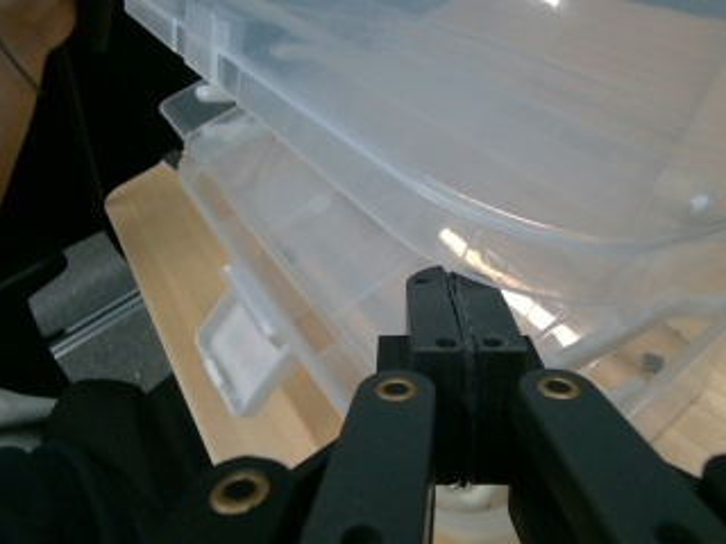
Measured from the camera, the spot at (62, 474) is 0.328 meters away.
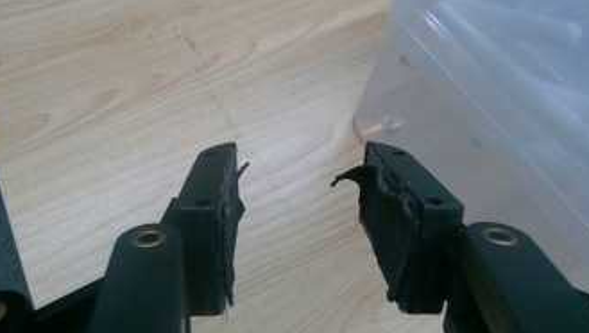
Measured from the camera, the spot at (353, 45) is 0.335 meters away.
